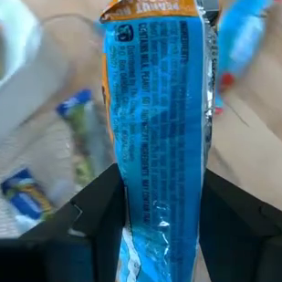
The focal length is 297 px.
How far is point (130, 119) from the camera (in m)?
0.083
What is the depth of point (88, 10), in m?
0.305
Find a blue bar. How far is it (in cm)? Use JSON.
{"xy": [161, 114], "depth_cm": 8.1}
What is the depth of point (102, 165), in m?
0.255
